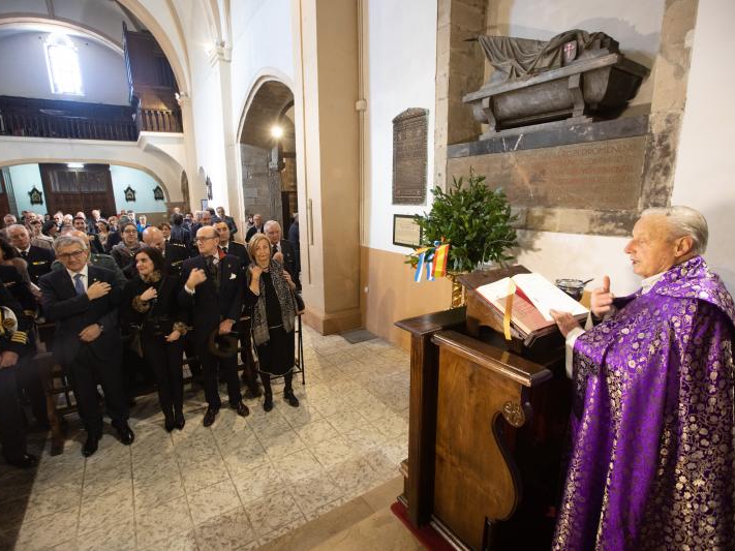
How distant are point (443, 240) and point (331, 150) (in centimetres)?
276

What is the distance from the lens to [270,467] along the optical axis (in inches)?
114

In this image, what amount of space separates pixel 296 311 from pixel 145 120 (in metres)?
14.6

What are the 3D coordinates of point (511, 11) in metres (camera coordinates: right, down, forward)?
(1.48, -2.72, 3.92)

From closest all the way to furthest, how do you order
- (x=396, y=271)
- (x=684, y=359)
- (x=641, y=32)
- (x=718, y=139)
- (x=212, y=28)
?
(x=684, y=359) < (x=718, y=139) < (x=641, y=32) < (x=396, y=271) < (x=212, y=28)

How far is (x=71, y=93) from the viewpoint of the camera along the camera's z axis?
1788 cm

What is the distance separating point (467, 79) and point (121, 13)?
20.7m

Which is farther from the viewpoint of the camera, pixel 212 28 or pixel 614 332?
pixel 212 28

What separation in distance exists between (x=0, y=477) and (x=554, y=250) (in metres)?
4.69

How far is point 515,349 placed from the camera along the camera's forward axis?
5.38 feet

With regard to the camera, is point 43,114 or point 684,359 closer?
point 684,359

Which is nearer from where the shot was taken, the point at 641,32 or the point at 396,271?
the point at 641,32

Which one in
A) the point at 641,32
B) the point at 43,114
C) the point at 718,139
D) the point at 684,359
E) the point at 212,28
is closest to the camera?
the point at 684,359

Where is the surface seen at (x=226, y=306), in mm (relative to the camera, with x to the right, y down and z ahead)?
(-1272, 280, 3447)

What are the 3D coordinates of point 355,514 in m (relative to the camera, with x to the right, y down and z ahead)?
(-0.08, 1.48, 2.36)

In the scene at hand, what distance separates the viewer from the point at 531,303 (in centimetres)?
161

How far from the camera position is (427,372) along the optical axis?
1.77 metres

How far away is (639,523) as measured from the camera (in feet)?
4.41

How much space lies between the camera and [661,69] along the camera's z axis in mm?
2517

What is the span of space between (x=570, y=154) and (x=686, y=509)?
2538mm

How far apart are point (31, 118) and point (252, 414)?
18265 mm

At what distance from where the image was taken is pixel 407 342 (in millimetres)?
5084

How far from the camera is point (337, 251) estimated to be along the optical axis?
5.65 m
